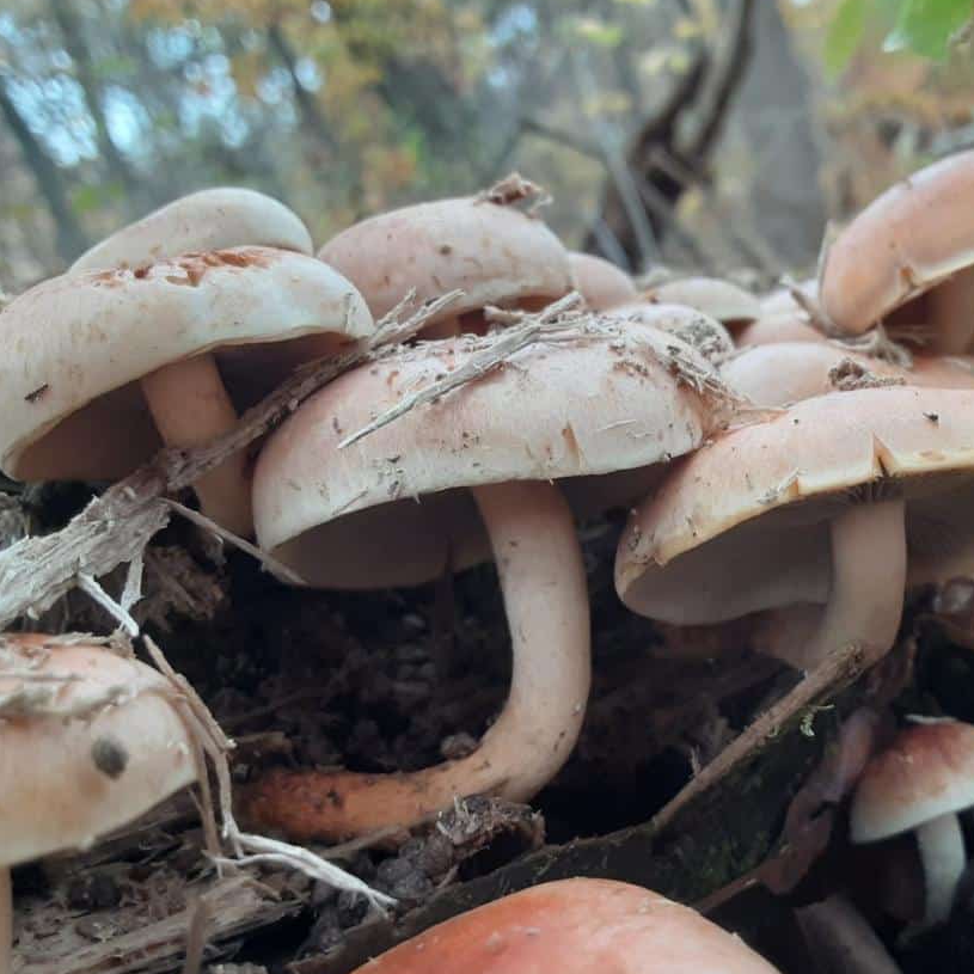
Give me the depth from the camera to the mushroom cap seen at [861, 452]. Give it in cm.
16.4 cm.
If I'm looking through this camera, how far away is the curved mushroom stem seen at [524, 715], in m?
0.191 m.
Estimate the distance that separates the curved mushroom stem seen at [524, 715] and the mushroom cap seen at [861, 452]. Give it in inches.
2.4 in.
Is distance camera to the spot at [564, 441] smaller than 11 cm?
Nope.
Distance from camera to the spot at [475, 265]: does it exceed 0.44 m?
Nope.
